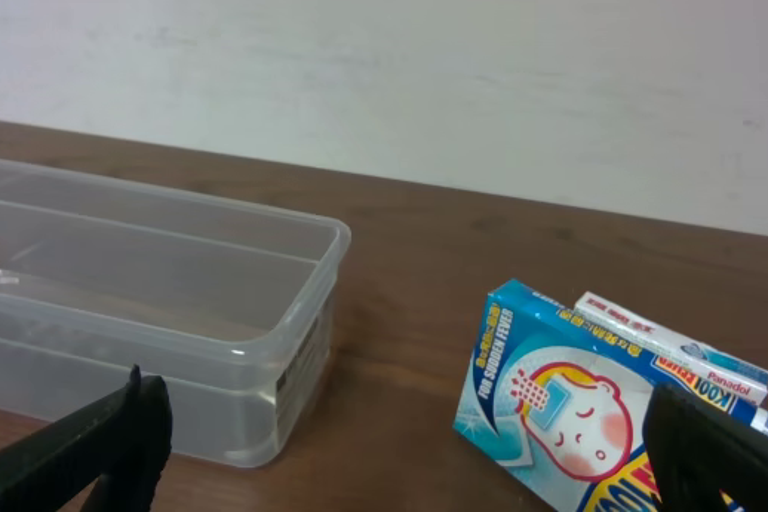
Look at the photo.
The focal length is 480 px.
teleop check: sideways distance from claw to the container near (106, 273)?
left: 22.9 cm

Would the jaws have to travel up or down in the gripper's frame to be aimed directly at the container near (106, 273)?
down

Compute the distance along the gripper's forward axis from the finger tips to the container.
roughly 24.6 cm

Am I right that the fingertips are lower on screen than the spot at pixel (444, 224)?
yes

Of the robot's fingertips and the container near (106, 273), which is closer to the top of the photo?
the container near (106, 273)

